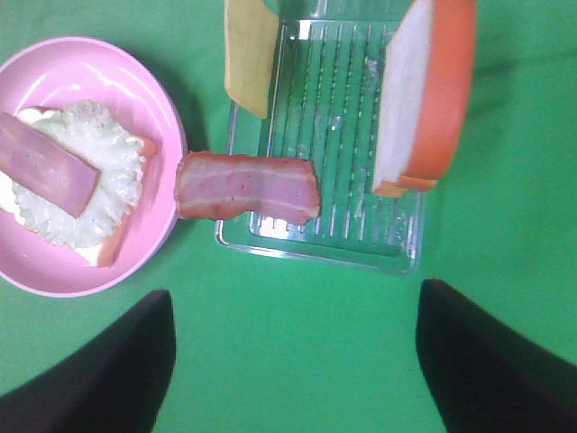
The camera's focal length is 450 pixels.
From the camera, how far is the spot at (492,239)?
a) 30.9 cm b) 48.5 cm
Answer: a
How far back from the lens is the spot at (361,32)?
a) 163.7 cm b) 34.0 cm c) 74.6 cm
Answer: b
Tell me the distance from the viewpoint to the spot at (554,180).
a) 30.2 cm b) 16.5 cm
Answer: a
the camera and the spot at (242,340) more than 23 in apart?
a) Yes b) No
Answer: b
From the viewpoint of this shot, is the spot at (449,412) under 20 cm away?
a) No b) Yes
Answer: b
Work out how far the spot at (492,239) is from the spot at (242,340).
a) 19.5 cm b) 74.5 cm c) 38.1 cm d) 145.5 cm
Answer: a
